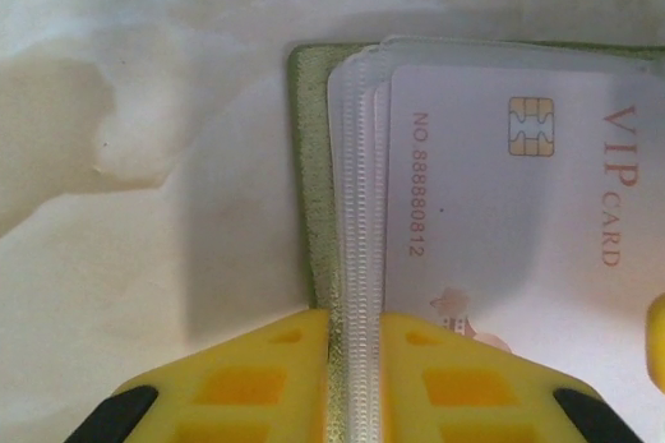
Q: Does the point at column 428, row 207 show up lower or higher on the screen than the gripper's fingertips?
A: Higher
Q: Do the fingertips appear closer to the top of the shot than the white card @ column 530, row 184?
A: No
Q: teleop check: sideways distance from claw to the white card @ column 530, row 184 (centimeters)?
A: Right: 3.4 cm
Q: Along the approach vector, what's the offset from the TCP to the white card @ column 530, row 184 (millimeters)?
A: ~16 mm
